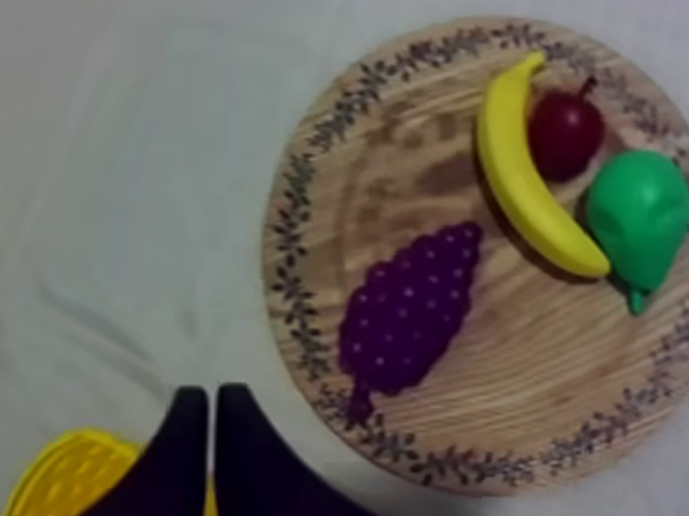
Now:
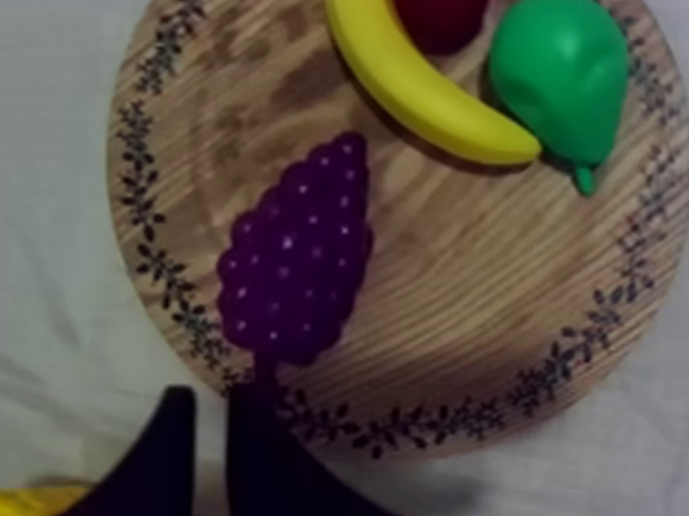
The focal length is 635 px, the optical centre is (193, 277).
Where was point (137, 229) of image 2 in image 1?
[281, 255]
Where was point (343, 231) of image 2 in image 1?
[453, 294]
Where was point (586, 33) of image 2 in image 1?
[665, 189]
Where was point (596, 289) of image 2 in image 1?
[626, 388]
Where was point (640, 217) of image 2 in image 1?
[672, 340]
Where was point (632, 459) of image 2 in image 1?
out of view
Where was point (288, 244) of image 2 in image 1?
[409, 293]
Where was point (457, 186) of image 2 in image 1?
[540, 284]
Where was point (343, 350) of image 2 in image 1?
[422, 391]
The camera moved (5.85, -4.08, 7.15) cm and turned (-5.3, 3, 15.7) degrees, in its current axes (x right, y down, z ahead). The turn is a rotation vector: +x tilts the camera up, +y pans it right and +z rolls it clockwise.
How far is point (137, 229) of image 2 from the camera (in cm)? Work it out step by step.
Match in image 1: (281, 255)
Lens distortion: small
Corrected for the turn = (281, 255) rotated by (5.3, -3, -15.7) degrees = (231, 178)
Shift in x = 231 - 137 = 94 px
Pixels from centre = 231 - 193 = 38 px
Depth = (focal length * move right - pixels from centre * move ahead) / shift = (635 * 5.85 - 38 * 7.15) / 94 = (3714.75 - 271.7) / 94 = 3443.05 / 94 = 36.6 cm
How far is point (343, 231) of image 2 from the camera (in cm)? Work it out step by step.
Match in image 1: (453, 294)
Lens distortion: too large to triangulate
Depth ~ 28.8 cm
